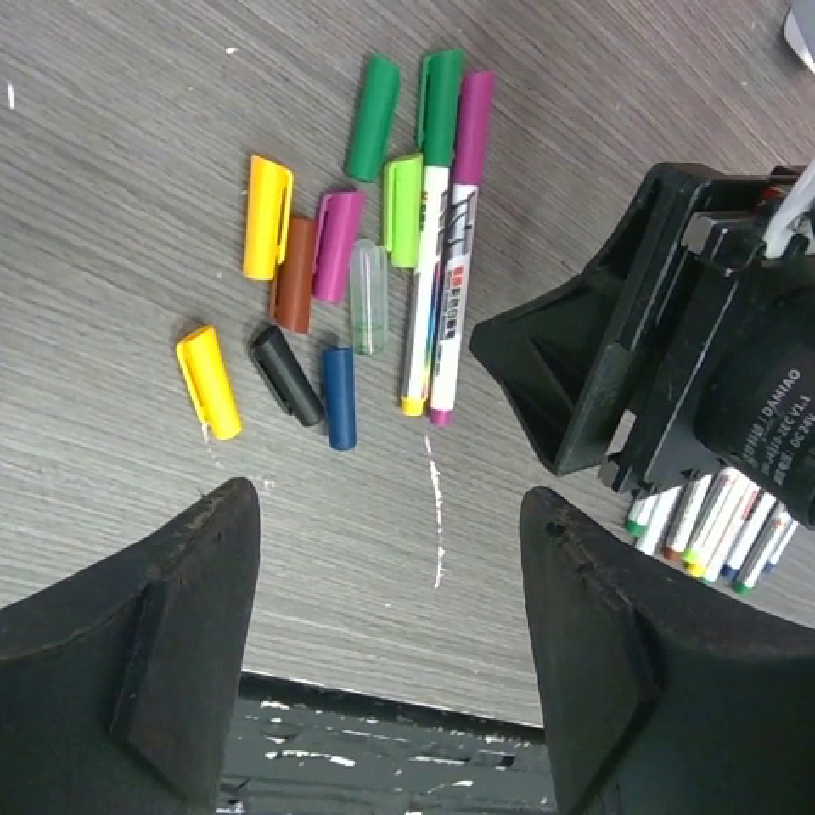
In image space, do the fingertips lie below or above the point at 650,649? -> above
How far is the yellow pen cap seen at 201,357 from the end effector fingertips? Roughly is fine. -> around 13 centimetres
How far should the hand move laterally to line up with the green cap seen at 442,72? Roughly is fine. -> right by 2 centimetres
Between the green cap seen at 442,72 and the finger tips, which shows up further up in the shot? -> the green cap seen at 442,72
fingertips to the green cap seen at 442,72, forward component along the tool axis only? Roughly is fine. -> around 18 centimetres
